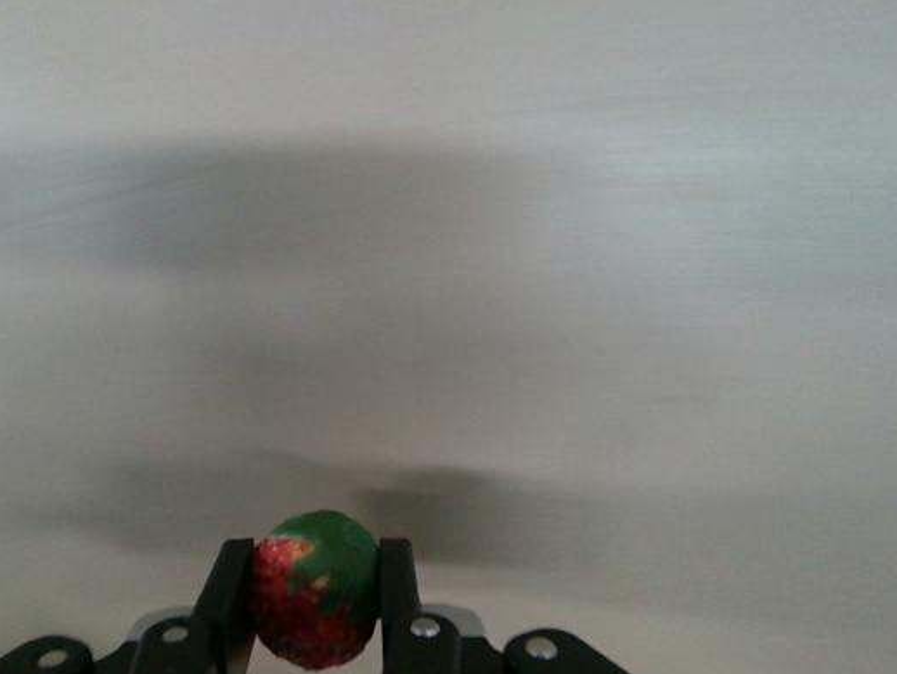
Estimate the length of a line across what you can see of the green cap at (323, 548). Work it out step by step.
True size ~ 2.3 cm
Endpoints: (323, 510), (323, 612)
Apparent size = 612 - 510 = 102 px
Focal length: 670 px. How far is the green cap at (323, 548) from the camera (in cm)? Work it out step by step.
Depth = focal length * true size / apparent size = 670 * 2.3 / 102 = 15.1 cm
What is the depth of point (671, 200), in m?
0.164
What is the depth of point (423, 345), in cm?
18.0
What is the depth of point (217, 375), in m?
0.191
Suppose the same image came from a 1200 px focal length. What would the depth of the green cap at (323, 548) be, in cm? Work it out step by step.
Depth = focal length * true size / apparent size = 1200 * 2.3 / 102 = 27.1 cm
